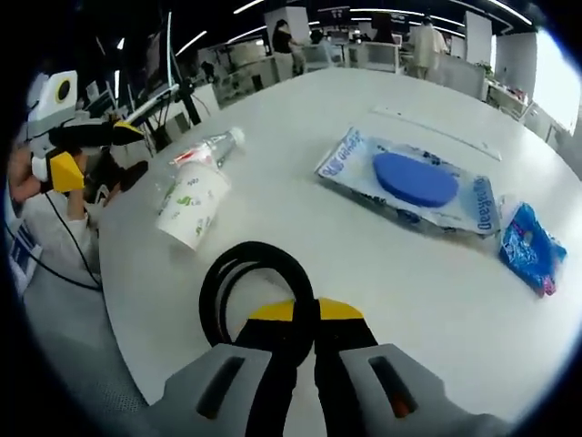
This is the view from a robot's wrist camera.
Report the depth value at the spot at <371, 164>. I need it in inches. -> Close to 8.7 inches.
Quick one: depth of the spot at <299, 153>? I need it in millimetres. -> Somewhere near 267 millimetres.
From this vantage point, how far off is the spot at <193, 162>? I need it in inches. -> 7.1 inches, roughly.
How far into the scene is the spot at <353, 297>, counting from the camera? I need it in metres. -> The depth is 0.134 metres.
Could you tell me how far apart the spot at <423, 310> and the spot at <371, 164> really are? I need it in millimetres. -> Just about 174 millimetres.
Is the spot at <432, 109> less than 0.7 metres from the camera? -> yep
